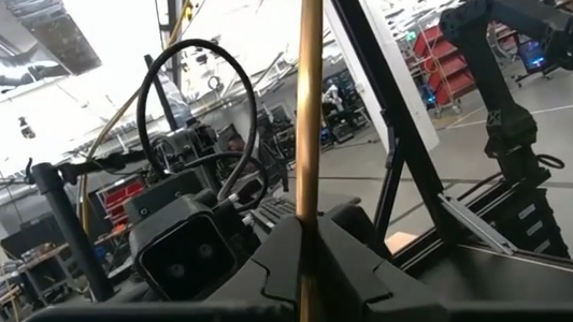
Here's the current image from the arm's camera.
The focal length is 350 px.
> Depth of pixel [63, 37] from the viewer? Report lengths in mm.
About 2984 millimetres.
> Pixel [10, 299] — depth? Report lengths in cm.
About 383 centimetres.
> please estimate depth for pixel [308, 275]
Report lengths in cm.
About 9 centimetres.
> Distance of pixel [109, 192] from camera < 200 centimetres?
No.
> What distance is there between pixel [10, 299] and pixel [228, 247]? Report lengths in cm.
About 505 centimetres.
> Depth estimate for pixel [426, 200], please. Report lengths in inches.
About 26 inches.
